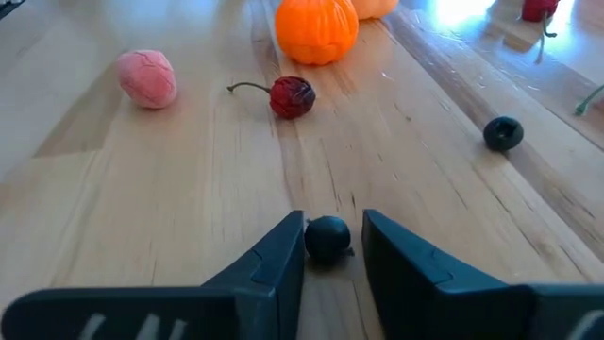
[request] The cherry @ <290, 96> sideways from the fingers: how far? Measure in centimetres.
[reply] left: 1.8 centimetres
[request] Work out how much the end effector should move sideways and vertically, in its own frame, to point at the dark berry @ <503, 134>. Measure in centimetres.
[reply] right: 7.8 centimetres and up: 2.3 centimetres
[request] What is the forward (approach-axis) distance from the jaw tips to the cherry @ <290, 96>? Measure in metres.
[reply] 0.062 metres
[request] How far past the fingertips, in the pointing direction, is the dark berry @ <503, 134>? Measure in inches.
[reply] 1.5 inches
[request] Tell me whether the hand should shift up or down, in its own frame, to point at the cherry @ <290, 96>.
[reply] up
